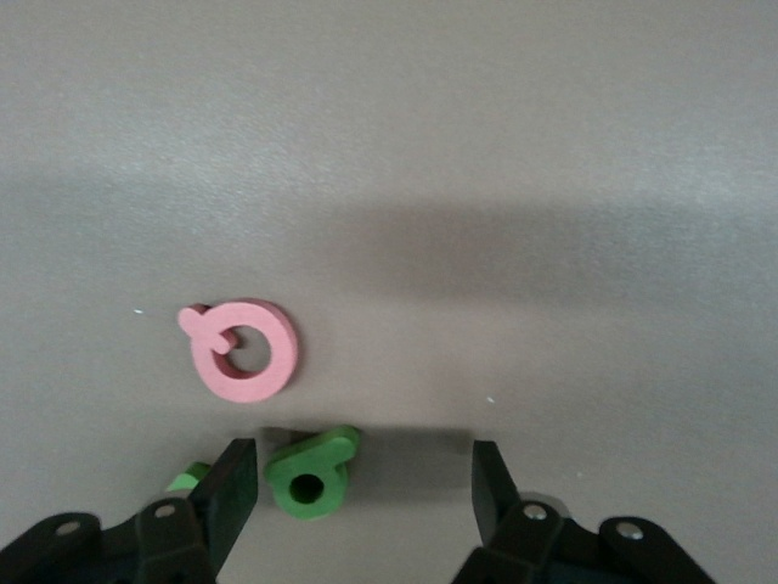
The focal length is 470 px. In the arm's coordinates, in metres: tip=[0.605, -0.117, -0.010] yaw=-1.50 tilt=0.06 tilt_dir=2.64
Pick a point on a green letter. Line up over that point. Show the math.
Green letter: pixel (311, 473)
Where the gripper would land: (363, 475)
Error right in the picture ≈ -0.017 m
Error up in the picture ≈ 0.006 m
Picture right, in the arm's axes = (cos(yaw), sin(yaw)) = (cos(-1.50), sin(-1.50)) = (0.071, -0.997)
Picture up, in the arm's axes = (-sin(yaw), cos(yaw)) = (0.997, 0.071)
Move = error right · picture right + error up · picture up = -0.017 · (0.071, -0.997) + 0.006 · (0.997, 0.071) = (0.005, 0.017) m
Goal = tip + move = (0.605, -0.117) + (0.005, 0.017) = (0.610, -0.100) m
Distance to move = √(0.005² + 0.017²) = 0.018 m
Already lined up (within 0.02 m)? 0.018 < 0.02, so yes
